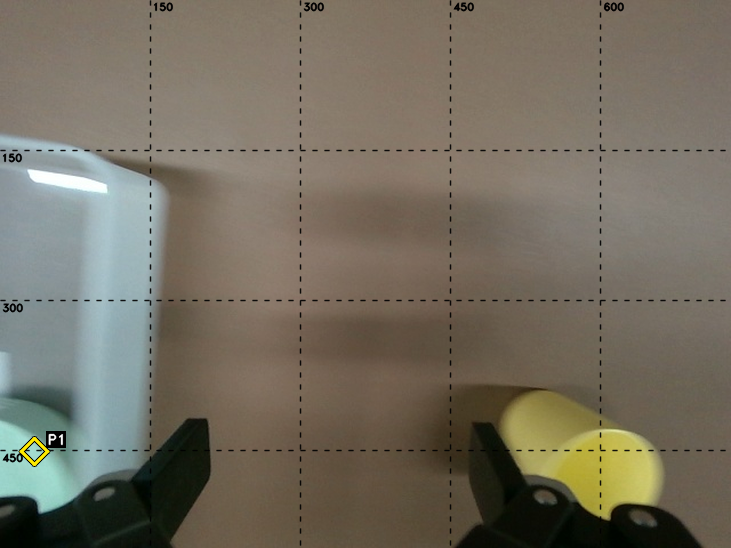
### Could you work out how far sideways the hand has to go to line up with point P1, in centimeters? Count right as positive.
-20.4

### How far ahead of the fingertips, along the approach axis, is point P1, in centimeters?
11.2

